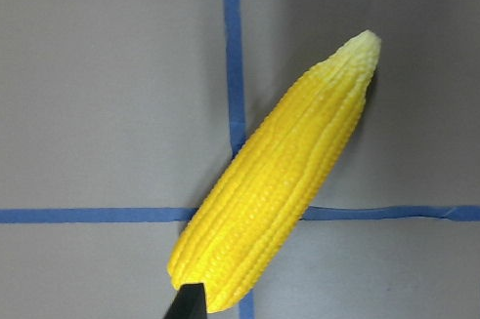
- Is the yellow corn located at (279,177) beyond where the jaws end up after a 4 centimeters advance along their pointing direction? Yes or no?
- yes
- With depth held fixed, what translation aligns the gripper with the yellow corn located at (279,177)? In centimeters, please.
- left: 2.7 centimeters; up: 2.2 centimeters
